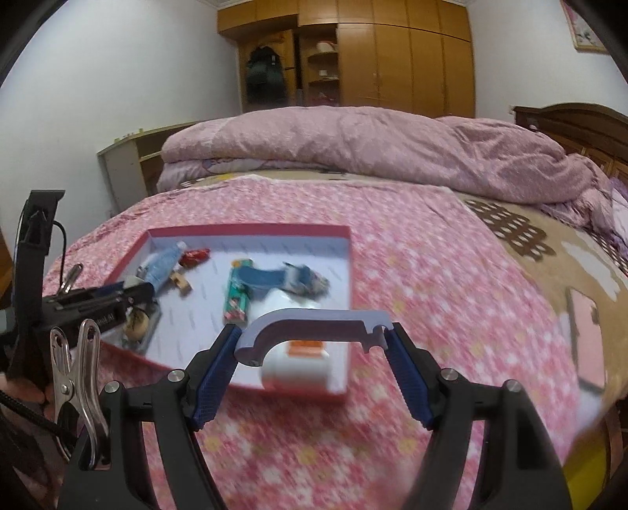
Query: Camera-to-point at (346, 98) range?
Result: Approximately 2.254 m
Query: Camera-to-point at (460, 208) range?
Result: Approximately 0.380 m
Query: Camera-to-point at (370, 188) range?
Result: Approximately 0.483 m
